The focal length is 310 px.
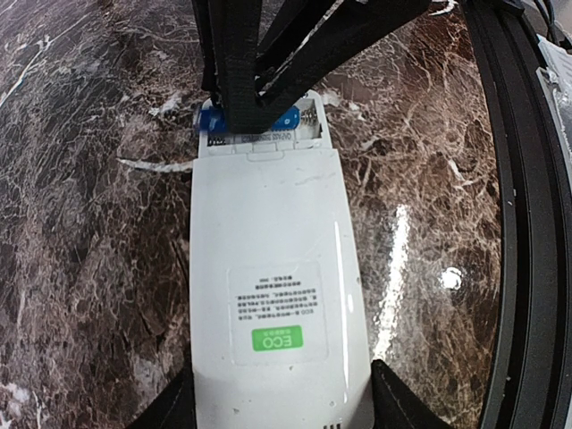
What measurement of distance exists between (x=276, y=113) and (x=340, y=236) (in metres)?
0.048

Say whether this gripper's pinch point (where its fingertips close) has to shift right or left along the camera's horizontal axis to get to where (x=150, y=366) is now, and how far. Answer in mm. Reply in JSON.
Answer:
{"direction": "left", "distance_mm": 50}

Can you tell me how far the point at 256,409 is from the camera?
77 millimetres

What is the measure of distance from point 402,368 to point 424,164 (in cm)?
8.7

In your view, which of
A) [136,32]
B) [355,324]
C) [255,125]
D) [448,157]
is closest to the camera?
[355,324]

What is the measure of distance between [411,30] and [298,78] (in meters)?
0.135

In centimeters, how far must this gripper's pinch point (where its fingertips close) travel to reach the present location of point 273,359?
1.6

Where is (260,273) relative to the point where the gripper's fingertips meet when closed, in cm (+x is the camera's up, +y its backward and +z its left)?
(3.6, 0.0, 0.8)

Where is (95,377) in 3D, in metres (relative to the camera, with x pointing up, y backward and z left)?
(-0.064, -0.095, 0.073)

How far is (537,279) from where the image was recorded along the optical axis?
4.09 inches

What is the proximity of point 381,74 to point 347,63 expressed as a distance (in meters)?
0.020

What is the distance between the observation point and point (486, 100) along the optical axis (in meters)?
0.143

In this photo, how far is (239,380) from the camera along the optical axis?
0.081m

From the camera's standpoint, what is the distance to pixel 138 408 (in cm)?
9.1

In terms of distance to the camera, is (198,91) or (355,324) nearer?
(355,324)

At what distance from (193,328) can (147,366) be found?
0.033m

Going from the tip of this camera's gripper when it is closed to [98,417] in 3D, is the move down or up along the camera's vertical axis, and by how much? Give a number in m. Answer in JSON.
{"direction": "down", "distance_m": 0.026}

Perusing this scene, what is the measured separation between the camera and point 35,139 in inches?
5.52

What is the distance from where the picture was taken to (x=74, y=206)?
0.123 m

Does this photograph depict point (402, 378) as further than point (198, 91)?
No

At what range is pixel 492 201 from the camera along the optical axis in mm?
119

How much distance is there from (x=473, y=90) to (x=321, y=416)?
7.12 inches

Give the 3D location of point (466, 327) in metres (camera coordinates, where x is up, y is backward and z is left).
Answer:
(-0.044, -0.100, -0.074)

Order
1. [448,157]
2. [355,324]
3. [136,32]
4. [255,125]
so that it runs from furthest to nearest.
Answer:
[136,32]
[448,157]
[255,125]
[355,324]

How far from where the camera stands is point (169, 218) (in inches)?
4.70

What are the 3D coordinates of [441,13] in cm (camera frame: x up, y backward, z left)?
(15.5, -17.7, -12.6)

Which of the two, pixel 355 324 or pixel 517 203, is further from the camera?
pixel 517 203
